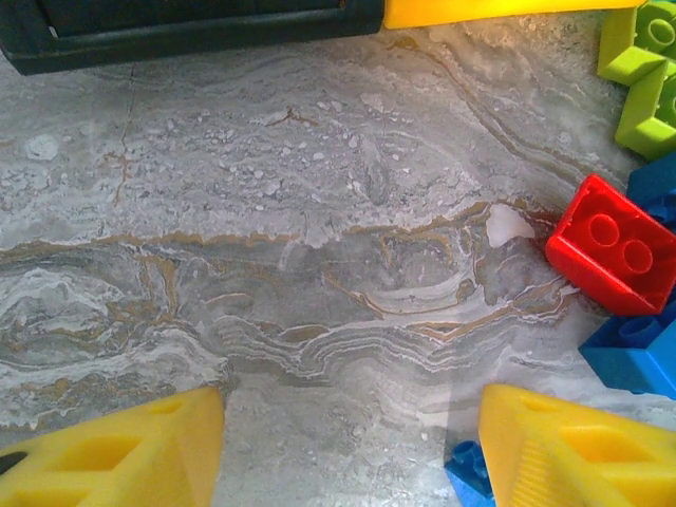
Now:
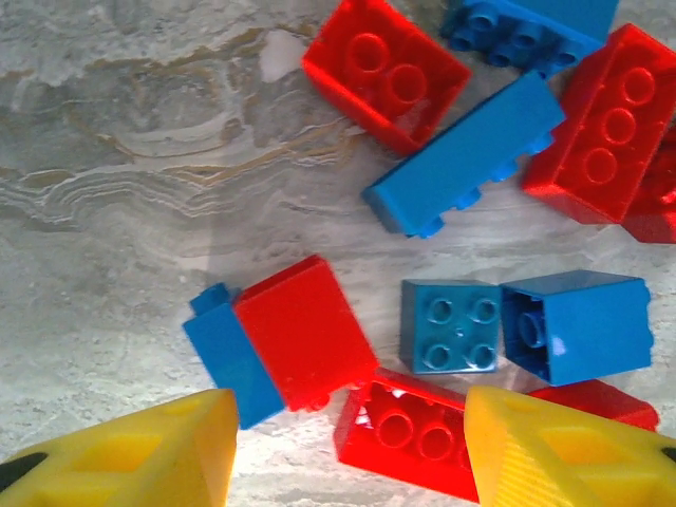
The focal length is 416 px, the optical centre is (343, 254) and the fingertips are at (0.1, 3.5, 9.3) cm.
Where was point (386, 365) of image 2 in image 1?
out of view
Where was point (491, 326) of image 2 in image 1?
out of view
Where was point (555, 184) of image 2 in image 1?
out of view
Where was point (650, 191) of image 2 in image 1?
out of view
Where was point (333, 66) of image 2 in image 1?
[575, 240]
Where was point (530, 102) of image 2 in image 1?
out of view
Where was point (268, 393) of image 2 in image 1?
out of view
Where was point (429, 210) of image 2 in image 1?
out of view
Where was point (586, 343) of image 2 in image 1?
out of view
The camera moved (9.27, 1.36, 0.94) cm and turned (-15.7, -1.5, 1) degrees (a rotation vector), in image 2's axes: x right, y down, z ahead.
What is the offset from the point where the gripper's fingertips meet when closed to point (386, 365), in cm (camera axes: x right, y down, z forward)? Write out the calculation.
Same point in image 1: out of view, so can't triangulate
Depth: about 16.4 cm
Right of the camera = (x - centre x) * depth / focal length = (386 - 343) * 16.4 / 416 = 1.7 cm
Down from the camera = (y - centre y) * depth / focal length = (365 - 254) * 16.4 / 416 = 4.4 cm
From the fingertips = (right, down, depth) - fingertips = (1.7, 4.4, 16.4) - (0.1, 3.5, 9.3) = (1.6, 0.9, 7.1) cm
Between the fingers? no
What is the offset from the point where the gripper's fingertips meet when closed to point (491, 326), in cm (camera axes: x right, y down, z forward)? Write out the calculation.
Same point in image 1: out of view, so can't triangulate
Depth: about 14.7 cm
Right of the camera = (x - centre x) * depth / focal length = (491 - 343) * 14.7 / 416 = 5.2 cm
Down from the camera = (y - centre y) * depth / focal length = (326 - 254) * 14.7 / 416 = 2.5 cm
From the fingertips = (right, down, depth) - fingertips = (5.2, 2.5, 14.7) - (0.1, 3.5, 9.3) = (5.1, -1.0, 5.4) cm
Between the fingers? no
